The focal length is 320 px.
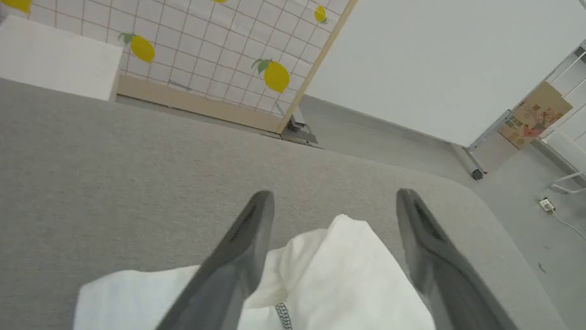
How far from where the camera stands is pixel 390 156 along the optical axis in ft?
4.437

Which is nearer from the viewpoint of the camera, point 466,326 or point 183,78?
point 466,326

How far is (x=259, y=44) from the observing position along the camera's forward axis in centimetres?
84.0

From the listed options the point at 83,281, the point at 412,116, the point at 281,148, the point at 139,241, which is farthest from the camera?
the point at 412,116

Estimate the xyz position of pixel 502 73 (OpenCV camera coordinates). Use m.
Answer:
(0.939, -0.415, 1.323)

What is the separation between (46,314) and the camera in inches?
7.89

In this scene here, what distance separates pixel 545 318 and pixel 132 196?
2.040ft

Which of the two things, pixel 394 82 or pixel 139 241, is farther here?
pixel 394 82

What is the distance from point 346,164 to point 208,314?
1.437 feet

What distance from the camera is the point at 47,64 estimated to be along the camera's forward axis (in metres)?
0.650

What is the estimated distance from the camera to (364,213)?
41.3 centimetres

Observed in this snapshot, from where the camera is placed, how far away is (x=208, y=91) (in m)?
0.917

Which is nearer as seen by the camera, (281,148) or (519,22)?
(281,148)

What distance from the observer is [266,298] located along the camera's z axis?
264mm

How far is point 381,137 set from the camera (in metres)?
1.444

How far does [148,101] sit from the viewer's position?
0.896m

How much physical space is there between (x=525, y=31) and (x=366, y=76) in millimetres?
672

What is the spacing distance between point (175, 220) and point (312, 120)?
1.035 m

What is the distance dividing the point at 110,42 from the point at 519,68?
1.554m

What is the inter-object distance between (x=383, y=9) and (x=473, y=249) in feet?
2.752

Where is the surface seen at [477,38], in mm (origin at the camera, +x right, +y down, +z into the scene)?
(719, -497, 1161)

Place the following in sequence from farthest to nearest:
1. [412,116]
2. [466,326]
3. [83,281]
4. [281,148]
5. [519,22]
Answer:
[412,116] > [519,22] > [281,148] > [83,281] > [466,326]

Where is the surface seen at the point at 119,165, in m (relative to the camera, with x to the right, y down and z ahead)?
(-0.157, 0.001, 0.302)
